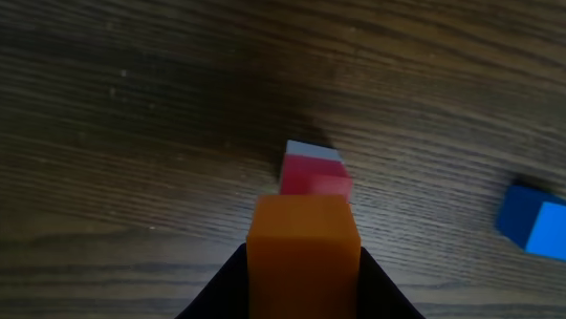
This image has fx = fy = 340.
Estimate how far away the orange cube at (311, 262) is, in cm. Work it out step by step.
Actual size ≈ 2.6 cm
Endpoints: (247, 262), (358, 262)
Size in pixels = 358 - 247 = 111 px
Depth = focal length × actual size / size in pixels = 340 × 2.6 / 111 = 8.0 cm
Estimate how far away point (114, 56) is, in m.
0.166
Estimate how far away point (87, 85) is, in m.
0.168
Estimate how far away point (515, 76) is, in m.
0.172
